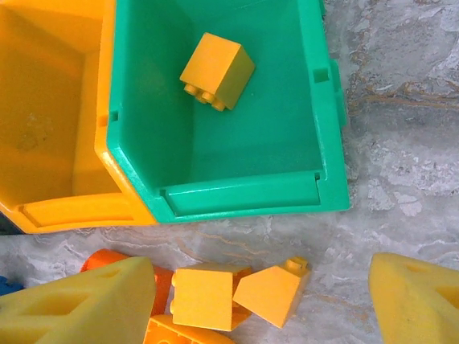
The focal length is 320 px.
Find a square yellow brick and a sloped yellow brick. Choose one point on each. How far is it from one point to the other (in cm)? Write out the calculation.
Square yellow brick: at (205, 296), depth ≈ 18.3 cm
Sloped yellow brick: at (273, 291), depth ≈ 17.1 cm
Gap across the image ≈ 4.0 cm
Depth gap = 18.3 − 17.1 = 1.2 cm
Straight-line distance = √(gap across the image² + depth gap²) = √(4.0² + 1.2²) = 4.2 cm
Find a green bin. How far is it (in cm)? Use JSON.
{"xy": [242, 191], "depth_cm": 17.7}
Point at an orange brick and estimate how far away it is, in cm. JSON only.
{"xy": [165, 280], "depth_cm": 22.0}
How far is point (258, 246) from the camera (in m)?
0.211
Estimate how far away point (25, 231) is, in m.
0.235
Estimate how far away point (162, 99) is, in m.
0.207
